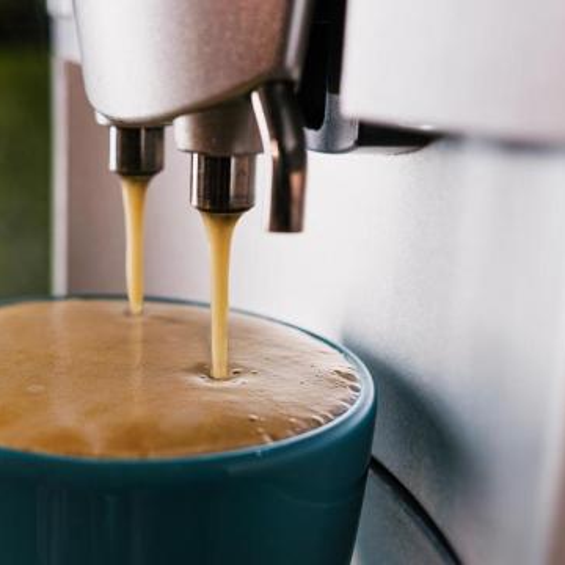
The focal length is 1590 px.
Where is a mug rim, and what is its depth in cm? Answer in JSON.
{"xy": [110, 463], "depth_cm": 26.1}
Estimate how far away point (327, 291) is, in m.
0.321
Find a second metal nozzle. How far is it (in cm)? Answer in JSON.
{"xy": [222, 182], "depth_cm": 27.9}
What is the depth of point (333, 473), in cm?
27.3
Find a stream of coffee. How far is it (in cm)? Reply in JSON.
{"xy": [218, 287], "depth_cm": 30.3}
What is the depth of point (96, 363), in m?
0.313
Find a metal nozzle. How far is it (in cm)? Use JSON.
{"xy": [283, 153], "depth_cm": 25.7}
